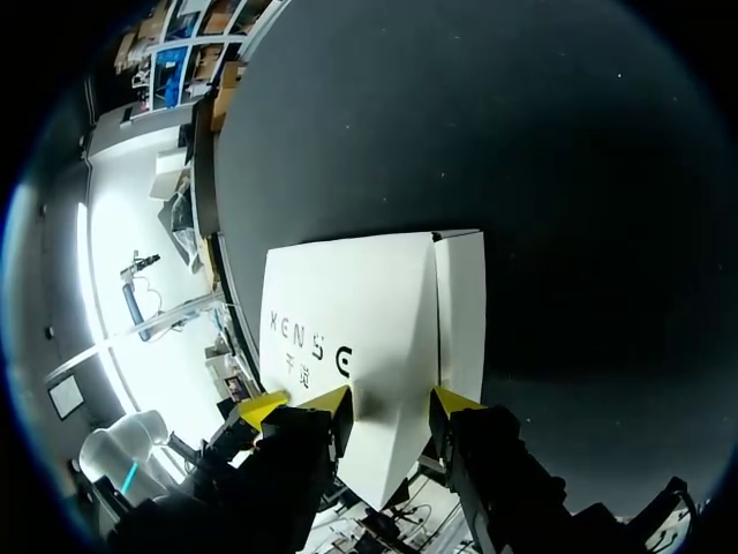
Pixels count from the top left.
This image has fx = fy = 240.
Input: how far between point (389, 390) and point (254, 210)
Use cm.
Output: Close to 37.2 centimeters.
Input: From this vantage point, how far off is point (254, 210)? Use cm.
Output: I'd say 34.3 centimeters.
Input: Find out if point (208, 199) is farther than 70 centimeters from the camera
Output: yep
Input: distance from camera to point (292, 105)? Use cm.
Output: It's about 19.5 centimeters away.
